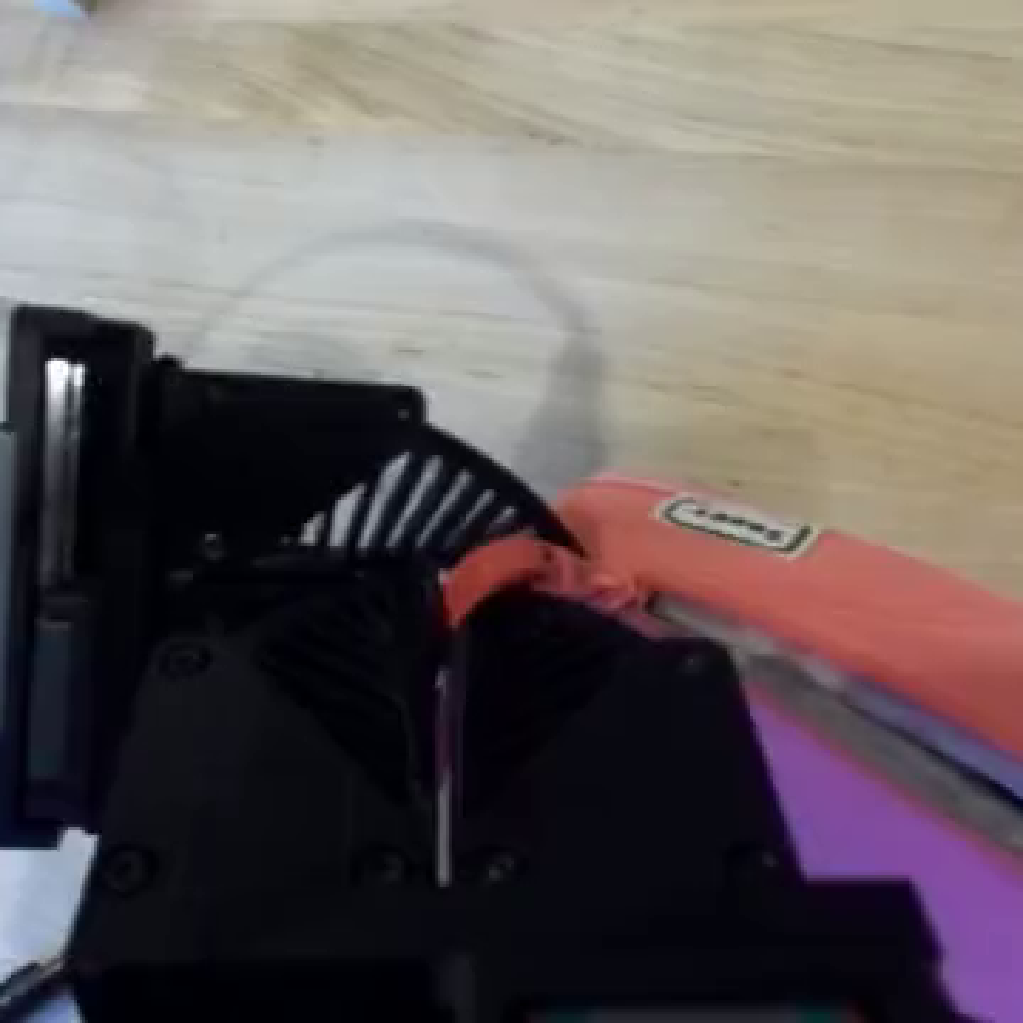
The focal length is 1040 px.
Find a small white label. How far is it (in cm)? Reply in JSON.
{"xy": [726, 521], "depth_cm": 24.0}
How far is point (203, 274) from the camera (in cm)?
40.3
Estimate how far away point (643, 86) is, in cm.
34.6
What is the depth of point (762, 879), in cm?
10.8
